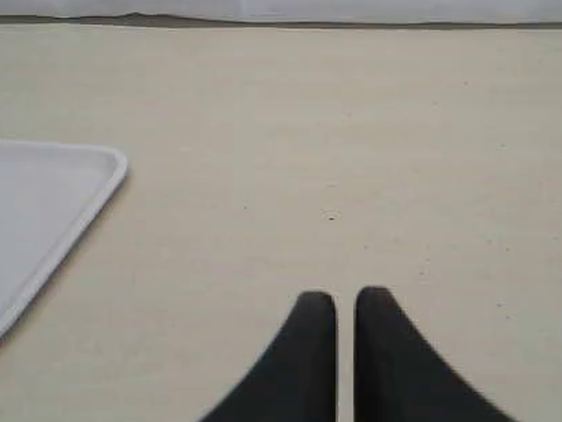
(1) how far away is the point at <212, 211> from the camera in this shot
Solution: 44.9 cm
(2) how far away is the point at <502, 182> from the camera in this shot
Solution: 45.1 cm
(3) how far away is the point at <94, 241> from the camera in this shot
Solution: 43.4 cm
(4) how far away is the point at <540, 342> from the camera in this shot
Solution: 34.3 cm
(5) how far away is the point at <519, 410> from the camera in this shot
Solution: 31.3 cm
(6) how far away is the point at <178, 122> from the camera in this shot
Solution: 54.5 cm
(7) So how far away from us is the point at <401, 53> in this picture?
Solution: 62.0 cm
